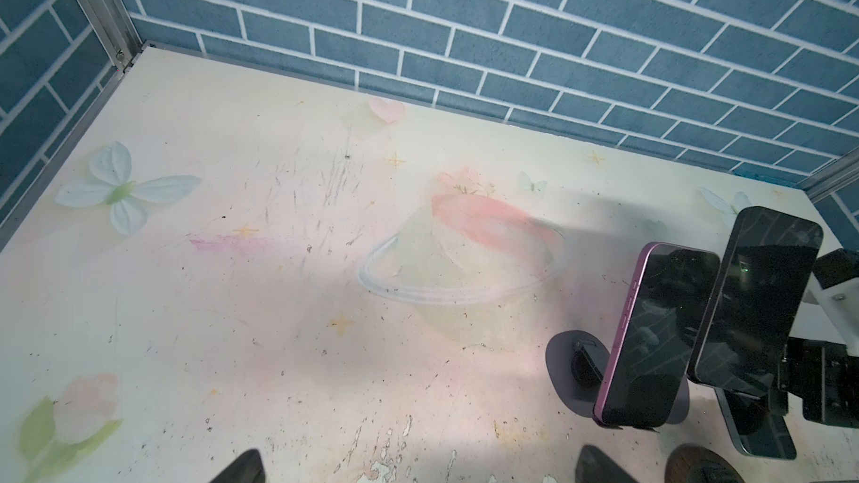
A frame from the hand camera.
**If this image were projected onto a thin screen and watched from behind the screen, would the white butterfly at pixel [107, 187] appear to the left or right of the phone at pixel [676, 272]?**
Right.

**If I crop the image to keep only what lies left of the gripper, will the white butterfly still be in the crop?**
Yes.

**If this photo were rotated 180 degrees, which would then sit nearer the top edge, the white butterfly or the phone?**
The phone.

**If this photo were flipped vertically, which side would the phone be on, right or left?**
Right.

